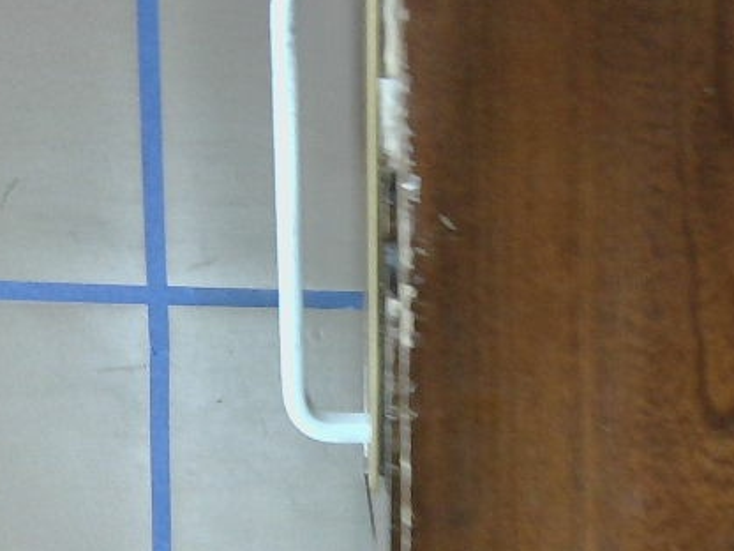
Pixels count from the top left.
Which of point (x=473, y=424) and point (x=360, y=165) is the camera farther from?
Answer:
point (x=360, y=165)
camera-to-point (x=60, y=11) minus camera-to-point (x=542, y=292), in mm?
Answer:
about 181 mm
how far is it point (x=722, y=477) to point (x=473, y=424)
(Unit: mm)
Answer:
about 85 mm
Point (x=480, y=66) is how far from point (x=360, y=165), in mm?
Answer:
about 218 mm
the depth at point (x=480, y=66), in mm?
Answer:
about 222 mm
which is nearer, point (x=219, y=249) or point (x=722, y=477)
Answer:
point (x=722, y=477)
